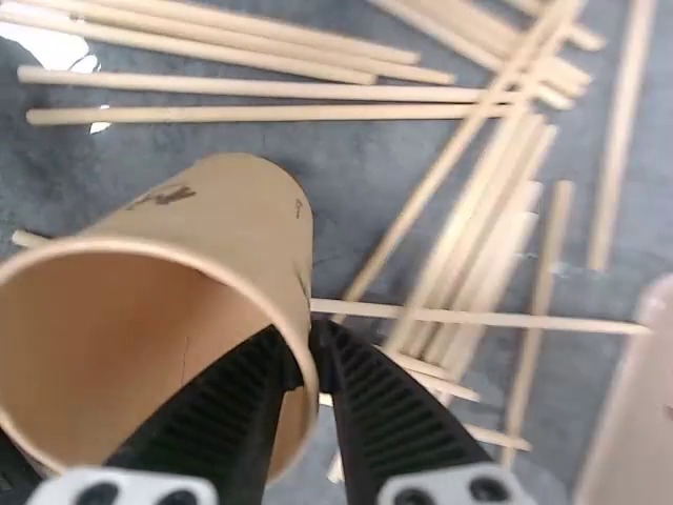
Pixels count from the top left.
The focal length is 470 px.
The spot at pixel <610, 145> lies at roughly 0.211 metres from the camera.
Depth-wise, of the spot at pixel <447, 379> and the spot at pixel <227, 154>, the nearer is the spot at pixel <227, 154>.
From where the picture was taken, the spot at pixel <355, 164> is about 0.202 metres away.
